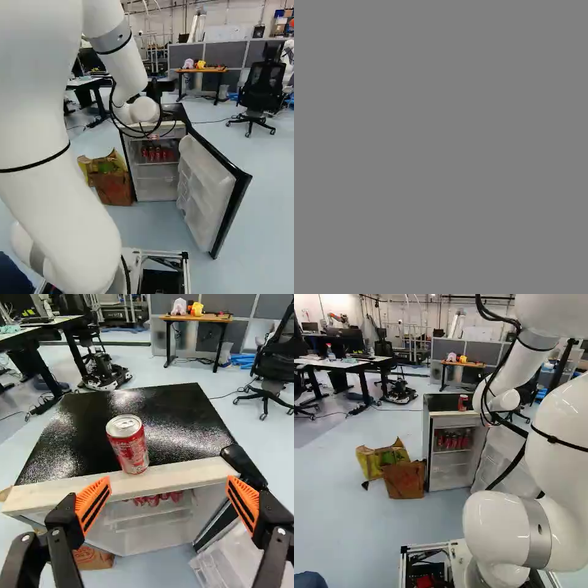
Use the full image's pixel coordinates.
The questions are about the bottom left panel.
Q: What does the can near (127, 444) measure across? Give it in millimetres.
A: 55 mm.
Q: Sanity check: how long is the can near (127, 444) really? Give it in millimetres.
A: 110 mm.
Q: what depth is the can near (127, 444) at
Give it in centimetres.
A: 23 cm.
